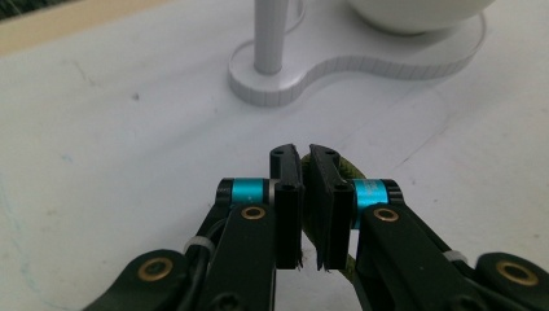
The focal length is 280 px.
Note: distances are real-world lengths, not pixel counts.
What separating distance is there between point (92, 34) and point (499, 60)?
352mm

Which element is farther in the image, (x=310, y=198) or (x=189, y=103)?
(x=189, y=103)

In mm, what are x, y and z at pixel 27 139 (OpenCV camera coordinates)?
(-158, -10, 179)

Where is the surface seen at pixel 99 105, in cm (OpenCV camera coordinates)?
(-12.3, -3.5, 19.6)

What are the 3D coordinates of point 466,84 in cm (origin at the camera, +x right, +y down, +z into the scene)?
(15.8, -5.8, 22.9)

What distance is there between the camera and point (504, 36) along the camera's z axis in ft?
0.873

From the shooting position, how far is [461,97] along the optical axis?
0.221 meters

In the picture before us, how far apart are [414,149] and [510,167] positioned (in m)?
0.066

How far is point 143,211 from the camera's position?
0.159 meters

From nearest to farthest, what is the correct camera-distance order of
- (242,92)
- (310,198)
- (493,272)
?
(493,272) → (310,198) → (242,92)

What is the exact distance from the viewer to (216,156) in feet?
0.593

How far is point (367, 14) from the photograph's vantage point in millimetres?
217

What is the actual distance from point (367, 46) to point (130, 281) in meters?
0.228

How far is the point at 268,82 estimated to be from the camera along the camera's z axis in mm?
199

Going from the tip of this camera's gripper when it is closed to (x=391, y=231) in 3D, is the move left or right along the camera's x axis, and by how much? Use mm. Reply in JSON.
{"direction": "right", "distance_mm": 17}

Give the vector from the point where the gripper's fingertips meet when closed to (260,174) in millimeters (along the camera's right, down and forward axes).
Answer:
(-18, 4, 63)

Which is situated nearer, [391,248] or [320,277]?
[391,248]

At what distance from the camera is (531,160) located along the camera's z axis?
0.638ft

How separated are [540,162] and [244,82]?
0.213 meters

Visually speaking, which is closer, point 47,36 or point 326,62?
point 326,62

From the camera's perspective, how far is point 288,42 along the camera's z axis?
0.221 metres

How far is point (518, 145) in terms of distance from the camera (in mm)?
200

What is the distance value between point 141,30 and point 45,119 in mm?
105

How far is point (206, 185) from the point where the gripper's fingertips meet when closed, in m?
0.077

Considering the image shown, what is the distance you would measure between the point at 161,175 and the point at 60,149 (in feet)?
0.225

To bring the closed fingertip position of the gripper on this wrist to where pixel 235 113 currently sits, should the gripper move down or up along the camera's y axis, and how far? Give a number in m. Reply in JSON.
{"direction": "up", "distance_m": 0.037}

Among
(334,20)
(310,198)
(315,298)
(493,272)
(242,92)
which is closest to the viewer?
(493,272)
